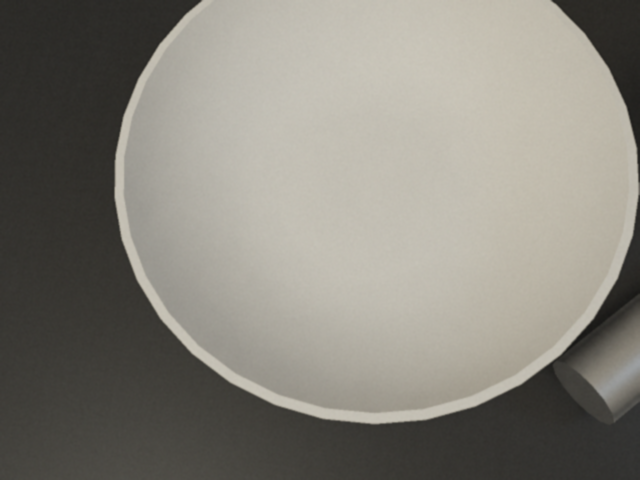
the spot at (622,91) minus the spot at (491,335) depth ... 47 millimeters
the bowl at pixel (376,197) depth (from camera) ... 241 millimeters
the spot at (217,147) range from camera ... 240 millimeters
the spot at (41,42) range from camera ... 275 millimeters
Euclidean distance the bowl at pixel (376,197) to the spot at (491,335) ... 72 millimeters
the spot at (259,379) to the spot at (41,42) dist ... 195 millimeters
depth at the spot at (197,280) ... 215 millimeters
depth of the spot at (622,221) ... 192 millimeters
